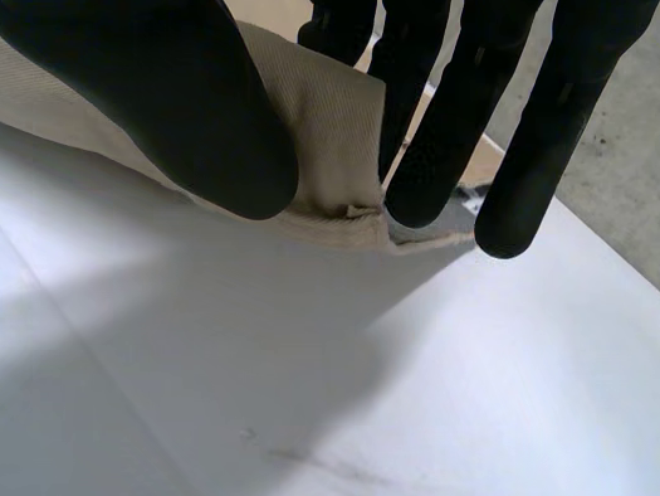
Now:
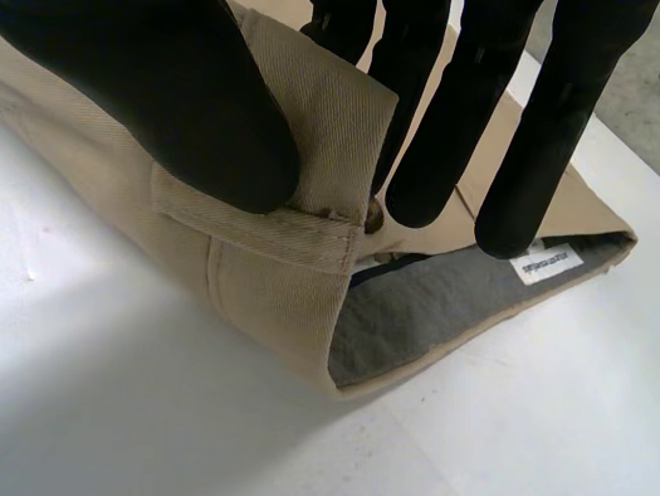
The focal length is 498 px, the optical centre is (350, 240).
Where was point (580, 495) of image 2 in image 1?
out of view
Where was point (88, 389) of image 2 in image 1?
out of view
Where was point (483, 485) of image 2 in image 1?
out of view
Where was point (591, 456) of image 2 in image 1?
out of view
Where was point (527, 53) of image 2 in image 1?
hidden
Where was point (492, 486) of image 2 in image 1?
out of view
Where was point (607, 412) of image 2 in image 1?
out of view
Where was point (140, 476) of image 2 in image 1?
out of view
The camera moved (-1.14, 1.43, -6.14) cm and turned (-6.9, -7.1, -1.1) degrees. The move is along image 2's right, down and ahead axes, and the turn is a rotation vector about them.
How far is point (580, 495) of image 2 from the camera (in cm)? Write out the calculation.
Same point in image 1: out of view, so can't triangulate
Estimated depth ≈ 20.4 cm
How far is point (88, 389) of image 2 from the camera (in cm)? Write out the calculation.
Same point in image 1: out of view, so can't triangulate
Estimated depth ≈ 13.5 cm
